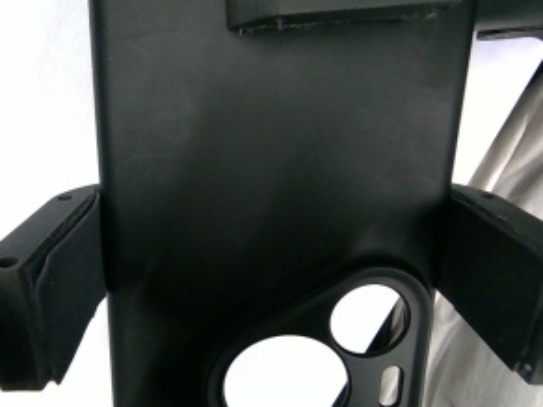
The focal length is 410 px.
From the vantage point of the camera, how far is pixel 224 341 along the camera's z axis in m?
0.09

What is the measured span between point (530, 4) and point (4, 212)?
0.541 ft

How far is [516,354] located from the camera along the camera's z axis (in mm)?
71

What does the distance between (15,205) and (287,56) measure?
0.12 meters

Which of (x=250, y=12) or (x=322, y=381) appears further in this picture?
(x=322, y=381)

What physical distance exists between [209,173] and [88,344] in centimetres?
12.5

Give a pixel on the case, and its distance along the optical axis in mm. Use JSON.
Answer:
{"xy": [270, 170], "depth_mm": 79}

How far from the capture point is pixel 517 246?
70 mm

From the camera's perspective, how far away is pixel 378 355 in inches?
3.45

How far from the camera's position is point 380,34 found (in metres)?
0.07

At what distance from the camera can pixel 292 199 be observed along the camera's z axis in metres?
0.08

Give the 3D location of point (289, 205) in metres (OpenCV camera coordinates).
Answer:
(0.003, 0.000, 0.081)

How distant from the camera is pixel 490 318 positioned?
0.08m

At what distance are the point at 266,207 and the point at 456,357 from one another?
0.771 feet

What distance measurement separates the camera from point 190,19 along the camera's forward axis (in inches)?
2.81

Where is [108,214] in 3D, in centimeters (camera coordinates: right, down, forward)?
(-3.3, 0.2, 7.9)

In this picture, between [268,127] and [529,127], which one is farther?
[529,127]

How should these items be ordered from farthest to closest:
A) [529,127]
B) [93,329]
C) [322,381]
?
[529,127], [322,381], [93,329]
